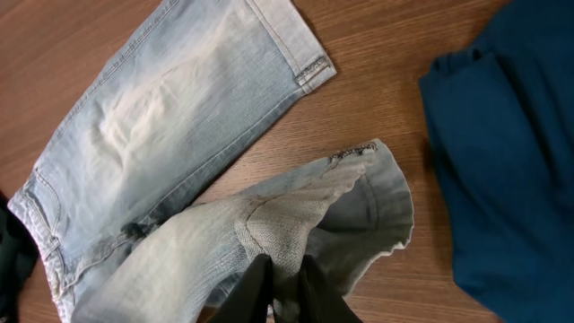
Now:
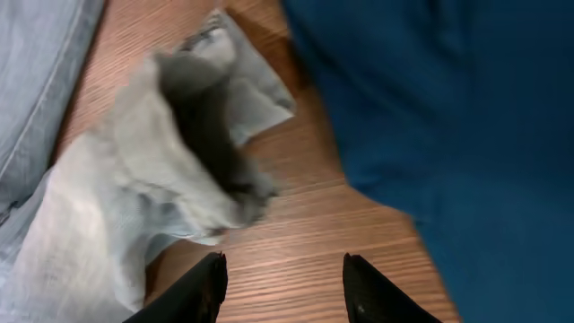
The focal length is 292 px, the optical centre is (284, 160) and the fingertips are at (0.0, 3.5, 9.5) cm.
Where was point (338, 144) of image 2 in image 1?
[454, 249]
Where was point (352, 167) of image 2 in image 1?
[463, 270]
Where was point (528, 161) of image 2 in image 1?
out of view
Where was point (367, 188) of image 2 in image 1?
[474, 292]
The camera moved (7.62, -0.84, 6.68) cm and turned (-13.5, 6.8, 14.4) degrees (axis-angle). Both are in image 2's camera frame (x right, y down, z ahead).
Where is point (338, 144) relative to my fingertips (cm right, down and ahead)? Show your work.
Same point in image 1: (454, 249)
Lens distortion: small
With the camera's turn undone = (454, 249) rotated by (13.5, -6.8, -14.4) degrees = (414, 139)
Parallax in x = 414 - 338 = 76 px
Pixels from centre = 414 - 284 = 130 px
Depth = (focal length * move right - pixels from centre * move ahead) / parallax = (292 * 7.62 - 130 * 6.68) / 76 = (2225.04 - 868.4) / 76 = 1356.64 / 76 = 17.9 cm
Right of the camera = (x - centre x) * depth / focal length = (338 - 284) * 17.9 / 292 = 3.3 cm
Down from the camera = (y - centre y) * depth / focal length = (144 - 160) * 17.9 / 292 = -1.0 cm
Offset = (right, down, depth) - fingertips = (3.3, -1.0, 17.9) - (0.0, 3.5, 9.5) = (3.3, -4.5, 8.4) cm
Would the fingertips close on that exact spot? no
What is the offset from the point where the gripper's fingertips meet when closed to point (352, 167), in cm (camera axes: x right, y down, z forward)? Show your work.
Same point in image 1: (463, 270)
Lens distortion: small
With the camera's turn undone = (463, 270) rotated by (13.5, -6.8, -14.4) degrees = (424, 155)
Parallax in x = 424 - 352 = 72 px
Pixels from centre = 424 - 284 = 140 px
Depth = (focal length * move right - pixels from centre * move ahead) / parallax = (292 * 7.62 - 140 * 6.68) / 72 = (2225.04 - 935.2) / 72 = 1289.84 / 72 = 17.9 cm
Right of the camera = (x - centre x) * depth / focal length = (352 - 284) * 17.9 / 292 = 4.2 cm
Down from the camera = (y - centre y) * depth / focal length = (167 - 160) * 17.9 / 292 = 0.4 cm
Offset = (right, down, depth) - fingertips = (4.2, 0.4, 17.9) - (0.0, 3.5, 9.5) = (4.2, -3.1, 8.4) cm
Would the fingertips close on that exact spot? no
